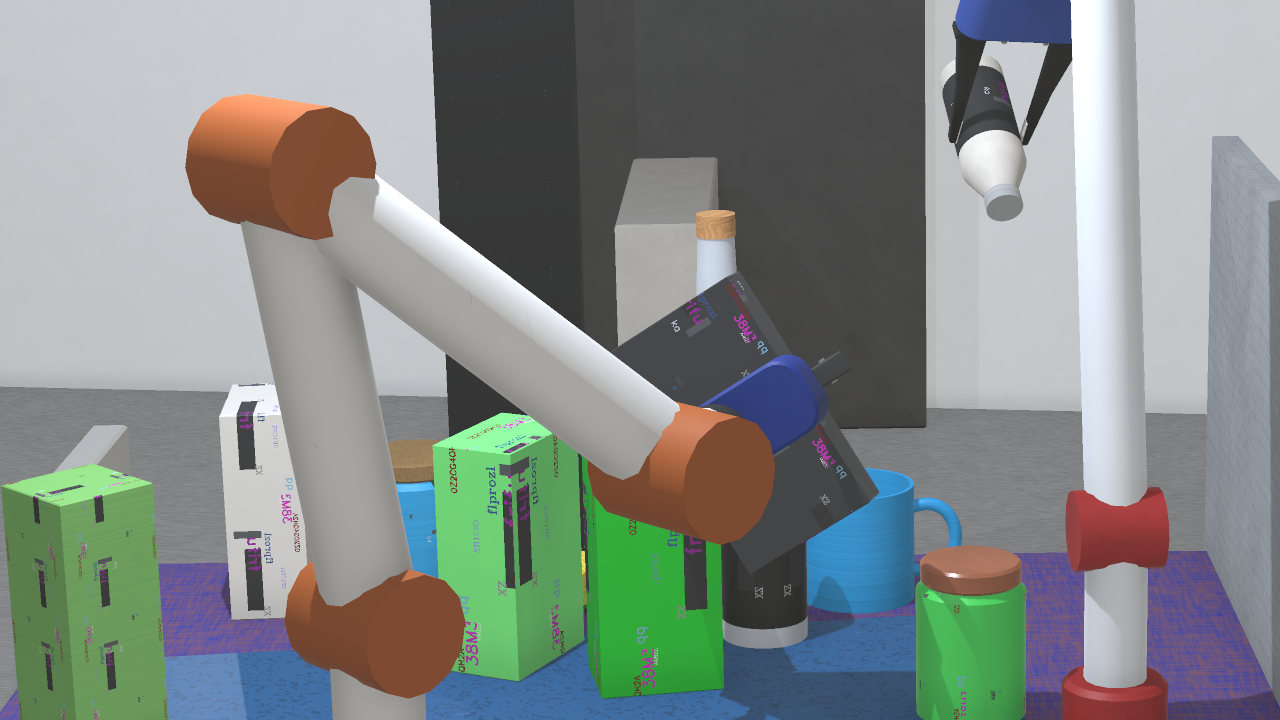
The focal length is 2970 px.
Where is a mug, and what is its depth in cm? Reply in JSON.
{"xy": [872, 550], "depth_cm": 225.3}
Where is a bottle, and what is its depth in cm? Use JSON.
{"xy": [989, 139], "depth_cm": 240.7}
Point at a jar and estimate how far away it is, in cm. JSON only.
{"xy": [970, 635], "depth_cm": 198.3}
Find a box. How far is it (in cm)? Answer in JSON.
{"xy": [260, 504], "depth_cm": 226.7}
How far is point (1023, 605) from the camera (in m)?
2.000
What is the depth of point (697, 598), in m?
2.086
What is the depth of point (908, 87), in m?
5.043
